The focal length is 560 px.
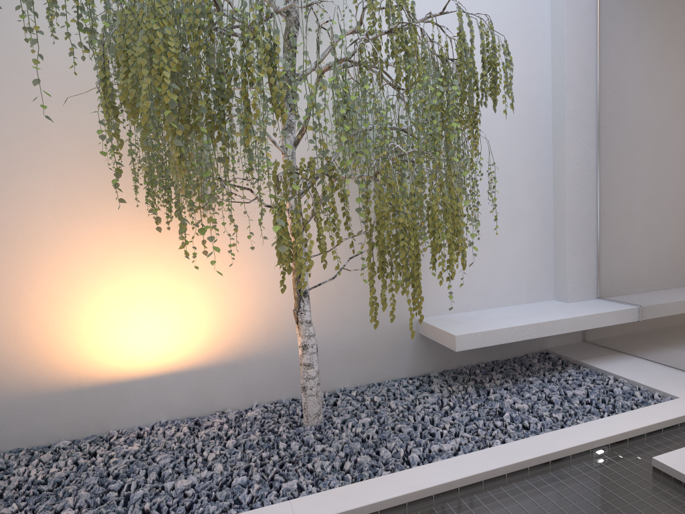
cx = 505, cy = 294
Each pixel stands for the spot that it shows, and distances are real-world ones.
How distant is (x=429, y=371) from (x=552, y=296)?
45.7 inches

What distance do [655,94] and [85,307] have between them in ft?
12.0

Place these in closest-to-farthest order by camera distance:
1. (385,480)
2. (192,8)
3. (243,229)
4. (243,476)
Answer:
(192,8) < (385,480) < (243,476) < (243,229)

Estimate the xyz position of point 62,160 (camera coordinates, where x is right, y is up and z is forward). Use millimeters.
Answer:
(-2337, 714, 2981)

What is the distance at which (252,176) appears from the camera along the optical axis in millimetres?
2507

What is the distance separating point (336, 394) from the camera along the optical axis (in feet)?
12.3

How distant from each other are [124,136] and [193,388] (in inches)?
58.7

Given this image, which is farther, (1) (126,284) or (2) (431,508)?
(1) (126,284)

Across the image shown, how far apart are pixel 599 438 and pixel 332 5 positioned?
3.06 metres

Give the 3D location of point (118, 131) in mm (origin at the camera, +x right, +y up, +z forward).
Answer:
(-1538, 653, 2246)

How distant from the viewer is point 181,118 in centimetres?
200

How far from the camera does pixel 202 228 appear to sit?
314 centimetres

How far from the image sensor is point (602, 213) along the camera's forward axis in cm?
437

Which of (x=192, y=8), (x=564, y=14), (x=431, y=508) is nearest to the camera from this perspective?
(x=192, y=8)

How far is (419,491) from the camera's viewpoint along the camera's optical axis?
2325mm

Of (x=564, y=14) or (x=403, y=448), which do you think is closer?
(x=403, y=448)

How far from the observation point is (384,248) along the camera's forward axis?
241 cm

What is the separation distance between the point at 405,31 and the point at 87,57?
6.08 ft

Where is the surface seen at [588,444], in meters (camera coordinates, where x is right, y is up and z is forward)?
(0.44, -0.72, 2.72)

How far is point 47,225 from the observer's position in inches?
118

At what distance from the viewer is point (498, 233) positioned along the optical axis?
4.24 metres

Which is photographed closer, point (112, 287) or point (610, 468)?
point (610, 468)

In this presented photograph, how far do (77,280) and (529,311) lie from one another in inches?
108
